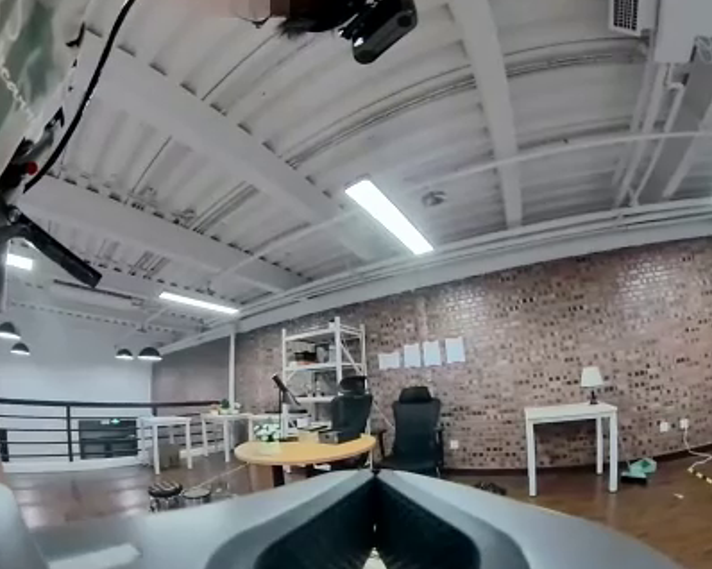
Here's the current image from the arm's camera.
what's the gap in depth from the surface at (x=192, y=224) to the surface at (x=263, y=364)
1.64 metres
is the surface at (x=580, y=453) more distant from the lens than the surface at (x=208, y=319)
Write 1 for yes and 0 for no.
0
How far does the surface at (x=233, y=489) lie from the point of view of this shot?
2.33 metres
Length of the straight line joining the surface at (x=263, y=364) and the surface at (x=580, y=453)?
4.77 metres
